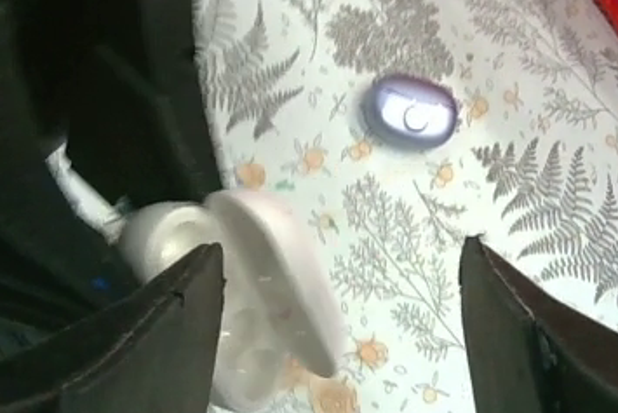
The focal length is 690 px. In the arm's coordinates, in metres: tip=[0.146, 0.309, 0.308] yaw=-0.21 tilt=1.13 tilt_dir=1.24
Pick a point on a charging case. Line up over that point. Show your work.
Charging case: pixel (281, 316)
Spot straight below the gripper: (315, 271)
Offset right in the picture ≈ -0.007 m
Offset up in the picture ≈ -0.012 m
Picture right, in the arm's axes = (cos(yaw), sin(yaw)) = (cos(-0.21), sin(-0.21)) = (0.978, -0.208)
Picture up, in the arm's axes = (-sin(yaw), cos(yaw)) = (0.208, 0.978)
Move = offset right * picture right + offset up * picture up = -0.007 * (0.978, -0.208) + (-0.012) * (0.208, 0.978) = (-0.009, -0.010) m
Goal = tip + move = (0.146, 0.309) + (-0.009, -0.010) = (0.137, 0.299) m
Distance to move = sqrt((-0.009)^2 + (-0.010)^2) = 0.013 m
Already lined up (within 0.02 m)? 0.013 < 0.02, so yes
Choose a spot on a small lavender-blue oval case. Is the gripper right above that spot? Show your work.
Small lavender-blue oval case: pixel (408, 110)
Spot straight below the gripper: (315, 271)
Offset right in the picture ≈ 0.106 m
Offset up in the picture ≈ 0.130 m
Picture right, in the arm's axes = (cos(yaw), sin(yaw)) = (cos(-0.21), sin(-0.21)) = (0.978, -0.208)
Picture up, in the arm's axes = (-sin(yaw), cos(yaw)) = (0.208, 0.978)
Move = offset right * picture right + offset up * picture up = 0.106 * (0.978, -0.208) + 0.130 * (0.208, 0.978) = (0.131, 0.105) m
Goal = tip + move = (0.146, 0.309) + (0.131, 0.105) = (0.277, 0.414) m
Distance to move = sqrt(0.131^2 + 0.105^2) = 0.168 m
Lined up (within 0.02 m)? 0.168 >= 0.02, so no
